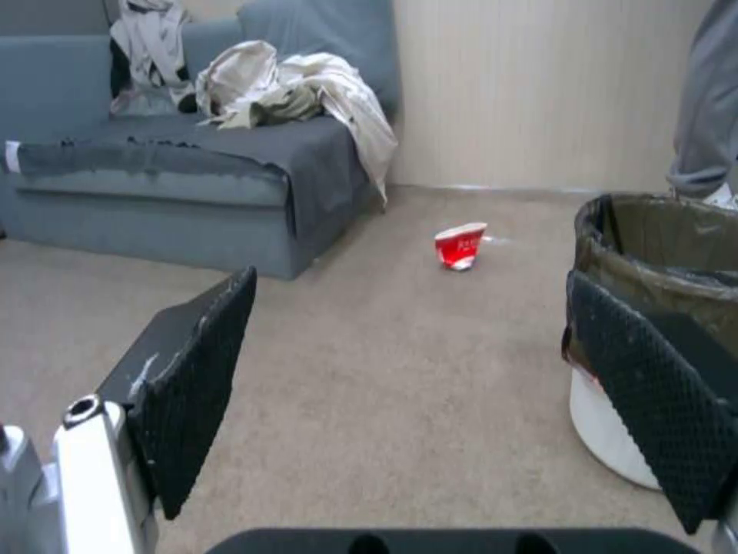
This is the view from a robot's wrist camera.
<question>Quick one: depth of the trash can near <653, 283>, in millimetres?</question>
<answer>The depth is 425 millimetres.</answer>
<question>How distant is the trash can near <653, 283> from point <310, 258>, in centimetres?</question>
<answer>It's about 84.7 centimetres.</answer>
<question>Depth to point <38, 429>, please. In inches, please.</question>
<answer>Looks like 26.6 inches.</answer>
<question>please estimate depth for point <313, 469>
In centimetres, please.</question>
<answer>Estimated at 54.9 centimetres.</answer>
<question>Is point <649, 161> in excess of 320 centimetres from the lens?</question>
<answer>no</answer>
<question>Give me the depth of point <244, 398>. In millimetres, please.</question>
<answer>It's about 672 millimetres away.</answer>
